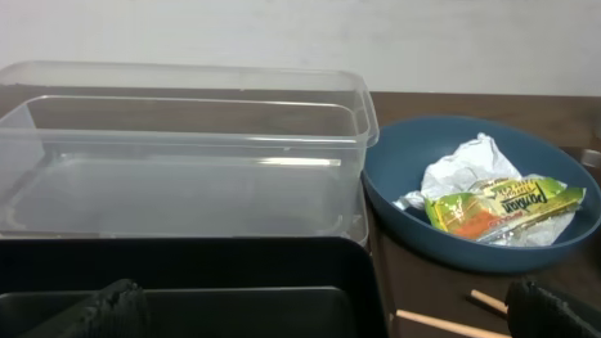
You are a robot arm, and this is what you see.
The camera's distance to pixel (70, 112) comes out to 16.4 inches.
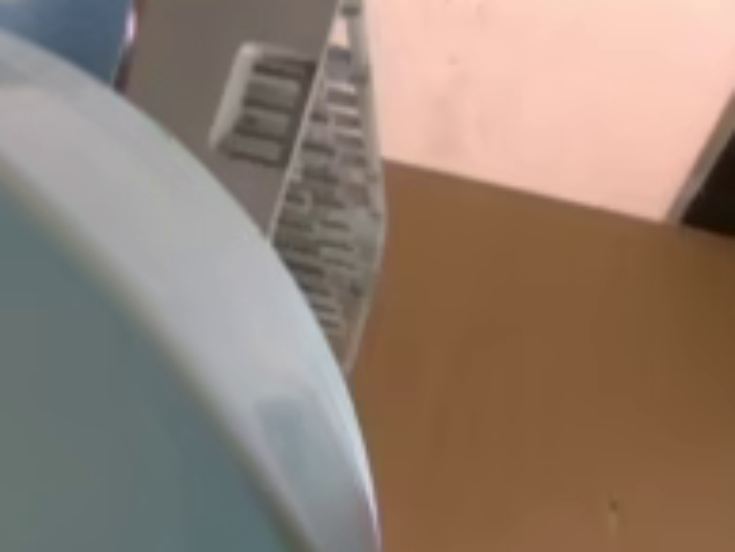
The camera's distance to pixel (139, 439) comes out to 5.1 inches.
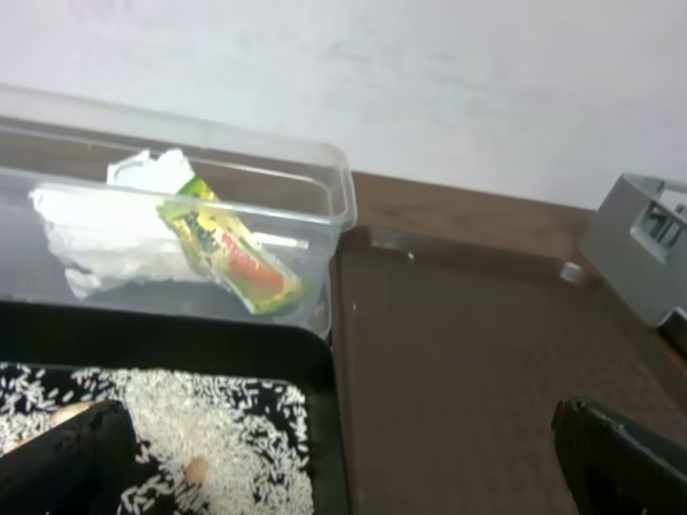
The camera's distance to pixel (181, 52) comes out to 20.6 inches.
